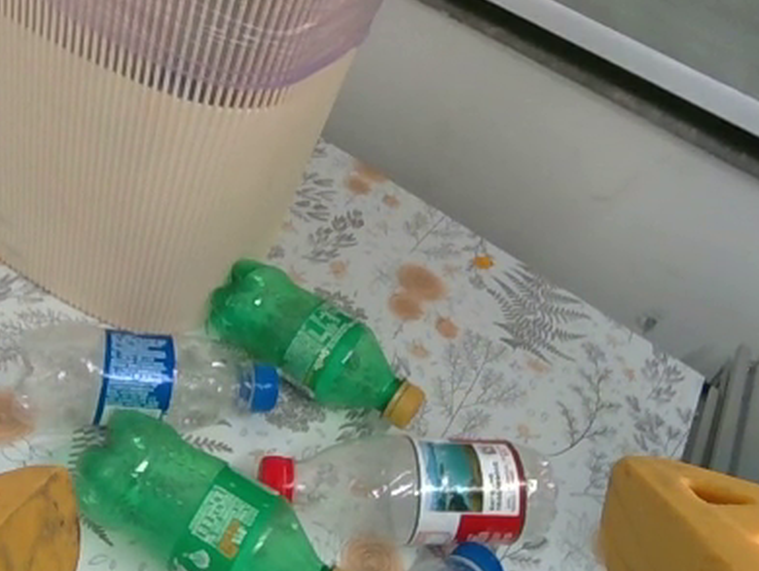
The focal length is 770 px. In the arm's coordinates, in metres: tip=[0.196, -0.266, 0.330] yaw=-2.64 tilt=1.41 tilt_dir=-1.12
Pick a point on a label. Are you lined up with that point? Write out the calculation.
Label: pixel (141, 361)
Where the gripper would land if it went straight down: below the picture
Error right in the picture ≈ -0.041 m
Error up in the picture ≈ 0.263 m
Picture right, in the arm's axes = (cos(yaw), sin(yaw)) = (cos(-2.64), sin(-2.64)) = (-0.877, -0.481)
Picture up, in the arm's axes = (-sin(yaw), cos(yaw)) = (0.481, -0.877)
Move = error right × picture right + error up × picture up = -0.041 × (-0.877, -0.481) + 0.263 × (0.481, -0.877) = (0.162, -0.211) m
Goal = tip + move = (0.196, -0.266) + (0.162, -0.211) = (0.358, -0.477) m
Distance to move = √(0.162² + (-0.211)²) = 0.266 m
Lined up (within 0.02 m)? 0.266 ≥ 0.02, so no
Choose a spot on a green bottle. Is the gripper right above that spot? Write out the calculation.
Green bottle: pixel (269, 316)
Where the gripper would land if it went straight down: below the picture
Error right in the picture ≈ 0.035 m
Error up in the picture ≈ 0.336 m
Picture right, in the arm's axes = (cos(yaw), sin(yaw)) = (cos(-2.64), sin(-2.64)) = (-0.877, -0.481)
Picture up, in the arm's axes = (-sin(yaw), cos(yaw)) = (0.481, -0.877)
Move = error right × picture right + error up × picture up = 0.035 × (-0.877, -0.481) + 0.336 × (0.481, -0.877) = (0.131, -0.312) m
Goal = tip + move = (0.196, -0.266) + (0.131, -0.312) = (0.327, -0.578) m
Distance to move = √(0.131² + (-0.312)²) = 0.338 m
Lined up (within 0.02 m)? 0.338 ≥ 0.02, so no
